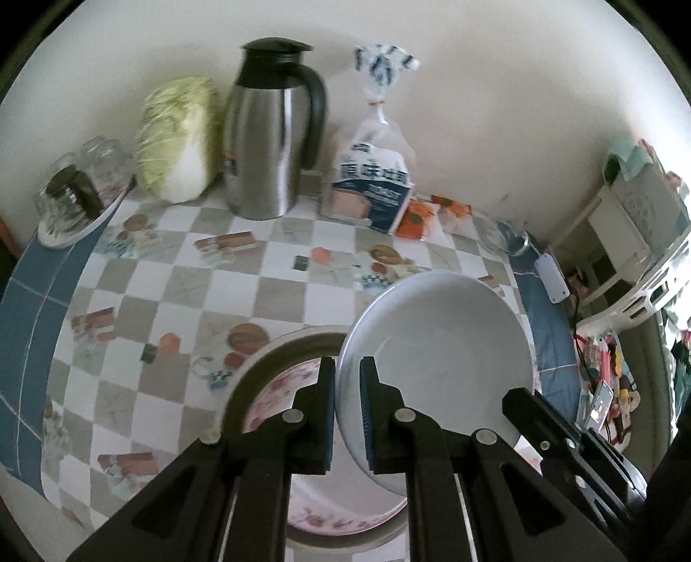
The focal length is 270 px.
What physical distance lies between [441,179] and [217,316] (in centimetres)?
49.3

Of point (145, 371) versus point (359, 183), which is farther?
point (359, 183)

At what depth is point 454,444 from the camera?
6.8 centimetres

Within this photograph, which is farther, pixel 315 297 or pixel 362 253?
pixel 362 253

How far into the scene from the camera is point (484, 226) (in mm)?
518

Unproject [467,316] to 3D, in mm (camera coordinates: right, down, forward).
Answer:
(72, 11, 143)

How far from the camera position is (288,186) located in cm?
37.8

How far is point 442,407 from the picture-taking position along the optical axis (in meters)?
0.14

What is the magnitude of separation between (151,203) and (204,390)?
34.6 cm

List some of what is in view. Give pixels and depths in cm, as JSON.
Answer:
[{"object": "steel thermos jug", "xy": [272, 130], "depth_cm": 28.4}, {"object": "cabbage", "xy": [177, 138], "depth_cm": 25.5}, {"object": "bread bag", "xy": [376, 173], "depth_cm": 33.9}, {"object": "flowered plate", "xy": [285, 389], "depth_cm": 24.3}, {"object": "white bowl", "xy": [436, 368], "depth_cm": 14.5}]

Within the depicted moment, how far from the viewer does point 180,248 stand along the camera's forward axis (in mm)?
338

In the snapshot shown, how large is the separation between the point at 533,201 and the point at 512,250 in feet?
0.64

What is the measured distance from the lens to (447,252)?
0.46 metres

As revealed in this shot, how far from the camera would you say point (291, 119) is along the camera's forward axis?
28.5cm

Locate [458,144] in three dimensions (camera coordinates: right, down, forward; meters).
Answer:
(0.222, -0.297, 0.419)

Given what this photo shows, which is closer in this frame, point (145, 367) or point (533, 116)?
point (145, 367)

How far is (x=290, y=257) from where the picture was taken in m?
0.37

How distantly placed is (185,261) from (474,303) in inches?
14.25
